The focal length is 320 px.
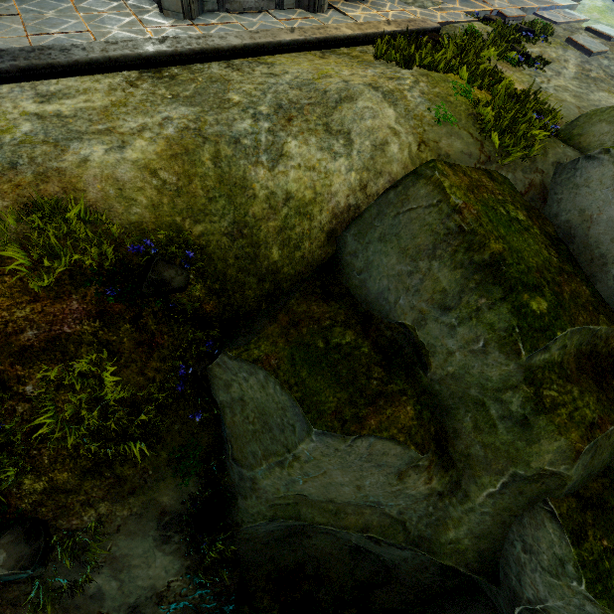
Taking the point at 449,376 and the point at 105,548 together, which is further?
the point at 105,548

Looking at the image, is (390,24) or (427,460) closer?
(427,460)

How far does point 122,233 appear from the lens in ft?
14.8

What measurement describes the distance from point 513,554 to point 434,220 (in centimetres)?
452

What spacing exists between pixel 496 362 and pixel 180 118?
6109 millimetres

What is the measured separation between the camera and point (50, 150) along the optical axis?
4.64m

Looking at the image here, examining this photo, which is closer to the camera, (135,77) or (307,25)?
(135,77)

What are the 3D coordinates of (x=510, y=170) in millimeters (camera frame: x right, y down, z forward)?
(3688, -2474, 5824)

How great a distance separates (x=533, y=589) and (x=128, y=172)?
308 inches

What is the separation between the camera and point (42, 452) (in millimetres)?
3743

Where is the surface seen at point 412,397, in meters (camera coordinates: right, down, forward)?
(1.41, 1.22, 4.23)

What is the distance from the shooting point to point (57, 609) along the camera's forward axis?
13.5 feet

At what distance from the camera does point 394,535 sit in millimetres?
4937

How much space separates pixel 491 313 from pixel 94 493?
551 centimetres

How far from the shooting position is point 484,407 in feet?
13.1

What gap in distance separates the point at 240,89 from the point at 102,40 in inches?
122

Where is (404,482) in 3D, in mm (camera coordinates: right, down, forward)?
(1313, 2360, 4254)

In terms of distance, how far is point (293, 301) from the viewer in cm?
515

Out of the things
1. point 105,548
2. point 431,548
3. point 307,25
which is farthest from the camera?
point 307,25

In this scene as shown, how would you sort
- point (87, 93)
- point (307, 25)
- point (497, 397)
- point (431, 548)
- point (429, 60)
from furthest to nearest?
point (307, 25)
point (429, 60)
point (87, 93)
point (431, 548)
point (497, 397)

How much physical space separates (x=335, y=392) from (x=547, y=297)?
2.82m

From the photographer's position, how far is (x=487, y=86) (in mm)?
7196

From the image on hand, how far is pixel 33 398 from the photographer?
3642 millimetres
